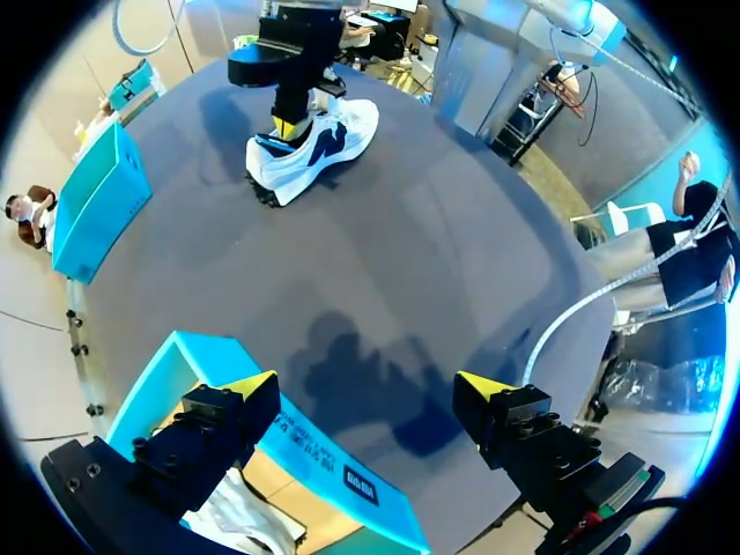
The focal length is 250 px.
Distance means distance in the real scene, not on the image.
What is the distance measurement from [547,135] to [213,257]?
2.498 metres

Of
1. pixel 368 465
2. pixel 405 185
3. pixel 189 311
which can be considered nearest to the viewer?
pixel 368 465

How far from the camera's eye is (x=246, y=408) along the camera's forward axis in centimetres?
6.5

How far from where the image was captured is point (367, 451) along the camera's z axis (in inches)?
11.54

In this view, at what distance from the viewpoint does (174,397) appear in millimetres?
249

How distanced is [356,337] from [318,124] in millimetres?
318

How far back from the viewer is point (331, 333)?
33.4cm

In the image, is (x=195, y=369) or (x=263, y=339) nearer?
(x=195, y=369)

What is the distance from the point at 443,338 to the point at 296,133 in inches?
14.35

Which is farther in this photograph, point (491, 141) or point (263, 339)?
point (491, 141)

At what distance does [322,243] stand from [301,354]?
0.168 metres

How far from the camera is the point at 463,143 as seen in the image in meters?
0.454

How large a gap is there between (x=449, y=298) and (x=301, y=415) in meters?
0.276

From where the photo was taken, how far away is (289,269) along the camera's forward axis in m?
0.352

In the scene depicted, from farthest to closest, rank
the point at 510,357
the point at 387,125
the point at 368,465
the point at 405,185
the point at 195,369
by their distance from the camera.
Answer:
the point at 387,125
the point at 405,185
the point at 510,357
the point at 368,465
the point at 195,369

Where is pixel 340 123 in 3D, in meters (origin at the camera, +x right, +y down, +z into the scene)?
(-0.045, -0.267, 0.343)

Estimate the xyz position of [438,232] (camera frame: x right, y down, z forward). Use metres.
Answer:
(0.118, -0.084, 0.388)

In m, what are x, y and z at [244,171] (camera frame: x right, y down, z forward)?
(-0.237, -0.215, 0.392)

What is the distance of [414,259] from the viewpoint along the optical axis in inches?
14.65

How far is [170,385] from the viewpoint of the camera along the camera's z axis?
0.221 metres

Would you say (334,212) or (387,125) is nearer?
(334,212)

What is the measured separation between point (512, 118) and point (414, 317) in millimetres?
2025

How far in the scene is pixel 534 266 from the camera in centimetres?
39.2
